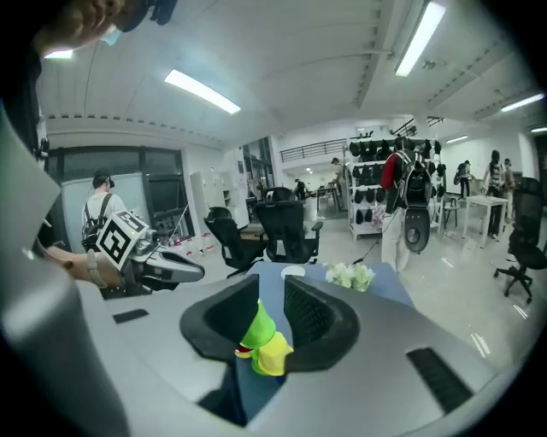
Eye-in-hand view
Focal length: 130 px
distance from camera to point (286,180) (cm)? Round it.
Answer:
It's roughly 454 centimetres from the lens.
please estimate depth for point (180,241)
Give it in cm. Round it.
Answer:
It's 244 centimetres away.
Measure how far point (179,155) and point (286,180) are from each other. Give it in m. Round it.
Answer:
Estimated: 3.44 metres.
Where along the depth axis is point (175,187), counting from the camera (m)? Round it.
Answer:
2.70 metres.
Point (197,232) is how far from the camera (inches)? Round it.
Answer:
Close to 118 inches.
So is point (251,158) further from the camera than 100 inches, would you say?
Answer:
yes
